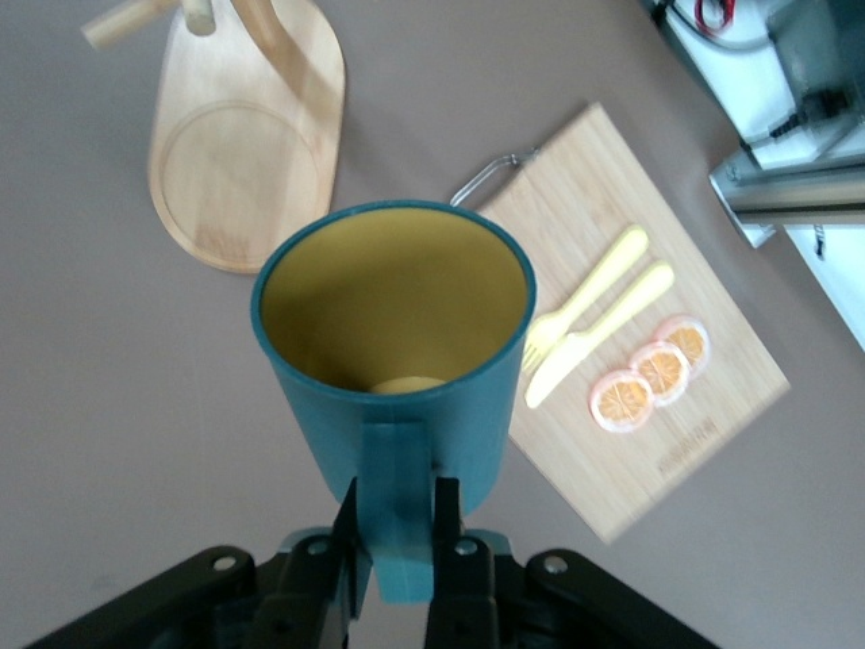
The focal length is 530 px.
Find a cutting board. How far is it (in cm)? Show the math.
Location: (245, 142)
Opposite edges: (154, 122), (338, 144)
Apparent size = sqrt((338 - 154)**2 + (144 - 122)**2) = 185 px
Actual size ~ 13.7 cm
Distance = focal length * actual size / apparent size = 530 * 13.7 / 185 = 39.2 cm
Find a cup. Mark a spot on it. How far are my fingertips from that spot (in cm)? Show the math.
Where the fingertips would meet: pixel (403, 528), depth ~ 16.4 cm
Cup: pixel (392, 310), depth ~ 20.6 cm
Forward = object depth - fingertip depth = 20.6 - 16.4 = 4.2 cm
Right of the fingertips ~ -0.7 cm
Down from the fingertips ~ -7.0 cm
Distance = sqrt(forward**2 + right**2 + down**2) = sqrt(4.2**2 + (-0.7)**2 + (-7.0)**2) = 8.2 cm
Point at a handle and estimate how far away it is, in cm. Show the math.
Location: (631, 242)
Opposite edges: (566, 318), (644, 230)
Apparent size = sqrt((644 - 566)**2 + (318 - 230)**2) = 118 px
Actual size ~ 10.1 cm
Distance = focal length * actual size / apparent size = 530 * 10.1 / 118 = 45.4 cm
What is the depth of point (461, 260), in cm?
18.4
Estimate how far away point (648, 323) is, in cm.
47.3
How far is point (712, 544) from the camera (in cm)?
55.0
